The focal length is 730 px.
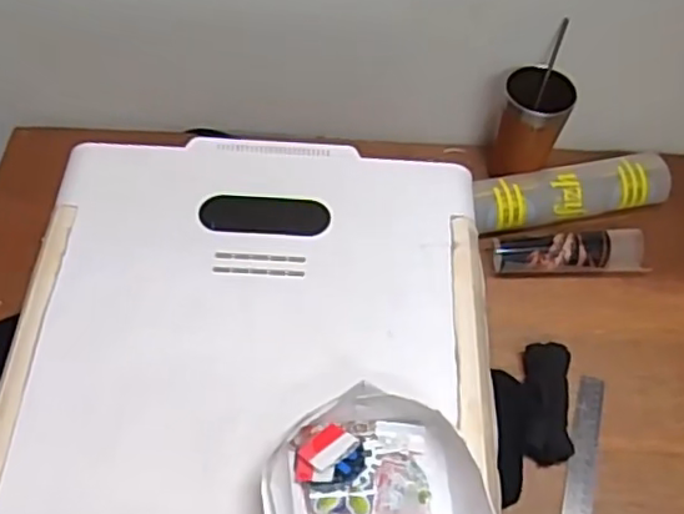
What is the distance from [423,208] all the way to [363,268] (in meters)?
0.09

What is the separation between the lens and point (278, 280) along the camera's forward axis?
661 millimetres

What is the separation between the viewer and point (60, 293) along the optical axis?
64.1 centimetres

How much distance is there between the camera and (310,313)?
645 millimetres

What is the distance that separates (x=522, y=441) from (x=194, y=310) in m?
0.36

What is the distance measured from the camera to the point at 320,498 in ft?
1.76

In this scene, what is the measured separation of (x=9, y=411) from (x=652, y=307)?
69.6cm

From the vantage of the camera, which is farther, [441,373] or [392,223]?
[392,223]

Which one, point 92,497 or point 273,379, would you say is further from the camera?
point 273,379

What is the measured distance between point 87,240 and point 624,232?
59.7 centimetres

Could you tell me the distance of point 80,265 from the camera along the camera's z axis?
658 millimetres

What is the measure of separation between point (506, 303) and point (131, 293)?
1.398ft

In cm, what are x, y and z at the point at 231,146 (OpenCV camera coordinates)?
(-11.3, -11.3, 74.5)

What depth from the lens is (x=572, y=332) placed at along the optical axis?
839 mm

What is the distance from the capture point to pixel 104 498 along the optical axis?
0.55 meters

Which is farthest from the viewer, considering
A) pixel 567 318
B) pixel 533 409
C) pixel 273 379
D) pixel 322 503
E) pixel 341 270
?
pixel 567 318

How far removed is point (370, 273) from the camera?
668 mm

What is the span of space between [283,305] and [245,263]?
5.6 cm

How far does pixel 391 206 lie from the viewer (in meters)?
0.71

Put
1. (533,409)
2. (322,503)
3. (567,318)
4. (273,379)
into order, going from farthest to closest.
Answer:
1. (567,318)
2. (533,409)
3. (273,379)
4. (322,503)

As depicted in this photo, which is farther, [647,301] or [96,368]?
[647,301]

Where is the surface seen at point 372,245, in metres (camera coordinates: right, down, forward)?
(0.029, -0.011, 0.683)

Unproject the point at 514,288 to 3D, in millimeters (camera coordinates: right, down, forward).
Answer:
(202, 37, 853)
